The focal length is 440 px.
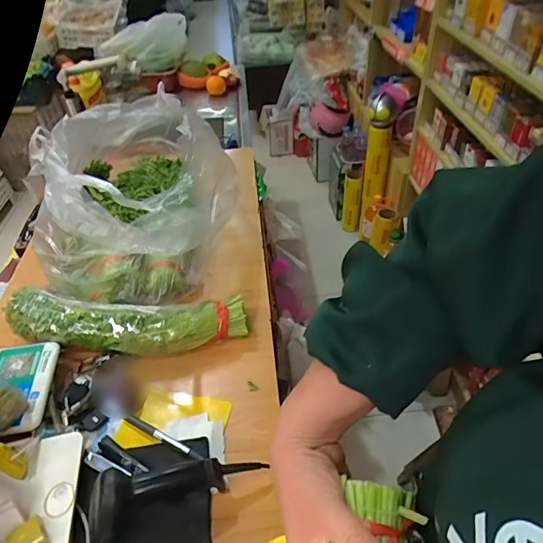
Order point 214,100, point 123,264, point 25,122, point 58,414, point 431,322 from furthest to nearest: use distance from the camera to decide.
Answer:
point 25,122, point 214,100, point 123,264, point 58,414, point 431,322

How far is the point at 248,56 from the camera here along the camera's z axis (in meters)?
2.672

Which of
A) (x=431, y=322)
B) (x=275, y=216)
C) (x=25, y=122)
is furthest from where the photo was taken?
(x=25, y=122)

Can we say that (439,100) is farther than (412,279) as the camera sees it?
Yes

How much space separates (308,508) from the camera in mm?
314

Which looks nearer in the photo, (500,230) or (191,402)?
(500,230)

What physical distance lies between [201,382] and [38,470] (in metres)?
0.223

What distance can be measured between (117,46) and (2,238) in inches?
50.49

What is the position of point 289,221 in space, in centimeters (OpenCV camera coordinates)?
(4.8, -13.2, 117.0)

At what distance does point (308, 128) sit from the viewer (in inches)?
88.74

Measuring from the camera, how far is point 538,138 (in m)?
1.060

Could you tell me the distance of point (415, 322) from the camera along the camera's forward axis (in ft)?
1.005

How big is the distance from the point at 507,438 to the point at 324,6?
2393 millimetres

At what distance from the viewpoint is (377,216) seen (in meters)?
1.828

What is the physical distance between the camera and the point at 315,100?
7.330ft

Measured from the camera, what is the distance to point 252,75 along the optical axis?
255.3 centimetres

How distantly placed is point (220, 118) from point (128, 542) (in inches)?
52.67

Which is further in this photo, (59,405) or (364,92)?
(364,92)

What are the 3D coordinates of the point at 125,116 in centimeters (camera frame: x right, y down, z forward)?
(-27.6, -29.4, 83.4)

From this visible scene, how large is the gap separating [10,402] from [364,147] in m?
1.803

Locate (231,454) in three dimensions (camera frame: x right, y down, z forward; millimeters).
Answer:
(-50, 232, 560)

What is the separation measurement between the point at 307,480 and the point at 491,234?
0.699ft

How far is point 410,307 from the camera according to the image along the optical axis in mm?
306
